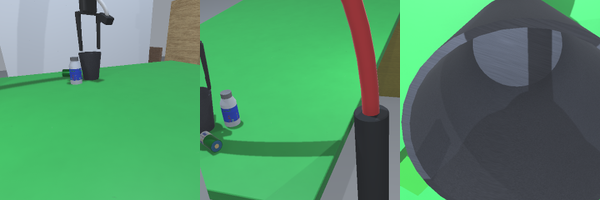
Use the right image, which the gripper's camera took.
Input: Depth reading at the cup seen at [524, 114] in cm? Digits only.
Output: 19.7
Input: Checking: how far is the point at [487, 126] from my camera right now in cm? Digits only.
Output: 18.3
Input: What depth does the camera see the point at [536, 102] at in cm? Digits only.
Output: 20.3
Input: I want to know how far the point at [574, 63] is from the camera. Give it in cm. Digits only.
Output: 18.6
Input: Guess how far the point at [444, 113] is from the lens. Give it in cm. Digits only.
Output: 15.6
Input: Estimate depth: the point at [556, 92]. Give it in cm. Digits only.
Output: 19.8
